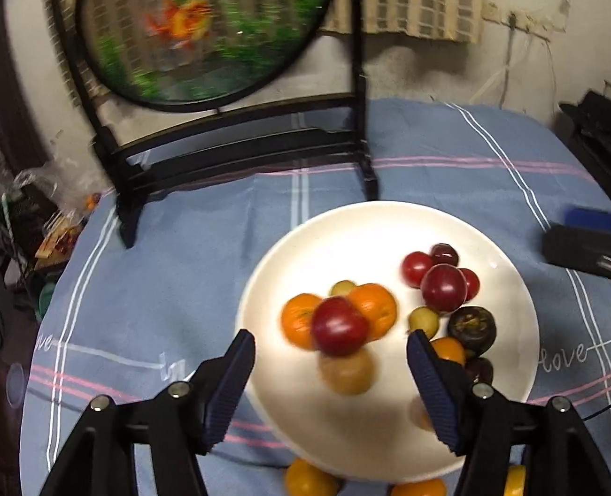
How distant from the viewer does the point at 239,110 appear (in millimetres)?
317

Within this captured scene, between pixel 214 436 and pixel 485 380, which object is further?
pixel 485 380

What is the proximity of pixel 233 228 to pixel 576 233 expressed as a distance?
0.318 m

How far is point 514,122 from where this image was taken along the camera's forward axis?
41.7cm

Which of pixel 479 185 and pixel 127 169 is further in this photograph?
pixel 127 169

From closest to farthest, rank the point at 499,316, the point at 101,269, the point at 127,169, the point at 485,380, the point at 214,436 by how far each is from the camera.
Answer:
the point at 214,436 → the point at 485,380 → the point at 499,316 → the point at 101,269 → the point at 127,169

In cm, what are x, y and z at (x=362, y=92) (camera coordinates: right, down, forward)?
(6.3, -18.2, 29.8)

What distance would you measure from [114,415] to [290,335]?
0.526 feet

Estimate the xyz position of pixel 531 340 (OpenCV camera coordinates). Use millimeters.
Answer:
(186, 76, 175)

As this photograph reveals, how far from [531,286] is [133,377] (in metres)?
0.415

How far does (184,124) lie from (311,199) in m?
0.192

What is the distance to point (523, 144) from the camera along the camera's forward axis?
0.366 metres

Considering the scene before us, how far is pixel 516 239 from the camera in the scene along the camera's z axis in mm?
266

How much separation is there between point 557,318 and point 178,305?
39.1cm

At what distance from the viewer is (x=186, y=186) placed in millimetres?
400

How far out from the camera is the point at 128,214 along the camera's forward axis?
35.3cm

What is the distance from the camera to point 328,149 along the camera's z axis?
36.7 centimetres

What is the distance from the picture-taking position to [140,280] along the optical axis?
302 millimetres

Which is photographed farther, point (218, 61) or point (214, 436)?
point (218, 61)

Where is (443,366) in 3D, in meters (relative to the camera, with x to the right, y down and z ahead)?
(0.047, 0.041, 0.085)

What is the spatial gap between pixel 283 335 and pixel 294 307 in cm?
2.6

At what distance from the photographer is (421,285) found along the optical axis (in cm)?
21.4

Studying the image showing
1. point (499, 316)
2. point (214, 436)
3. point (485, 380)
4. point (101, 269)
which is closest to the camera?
point (214, 436)
